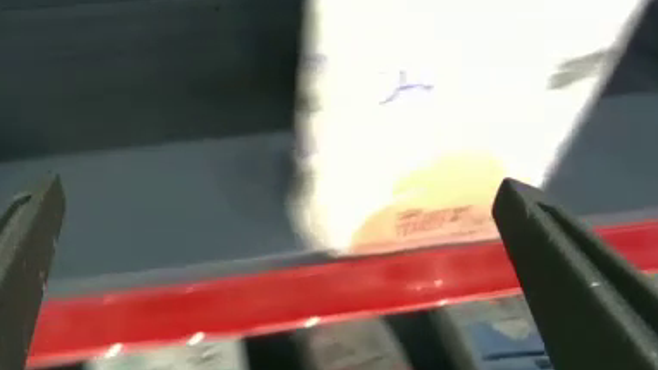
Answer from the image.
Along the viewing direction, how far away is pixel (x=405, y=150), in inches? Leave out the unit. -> 12
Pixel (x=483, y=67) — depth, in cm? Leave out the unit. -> 28
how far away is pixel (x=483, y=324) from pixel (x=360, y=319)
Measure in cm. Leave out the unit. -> 15
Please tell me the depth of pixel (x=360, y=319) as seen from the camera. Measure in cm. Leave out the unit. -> 72
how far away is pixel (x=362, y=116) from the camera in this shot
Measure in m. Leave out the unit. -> 0.29
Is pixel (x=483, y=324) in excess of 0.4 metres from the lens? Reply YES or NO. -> YES
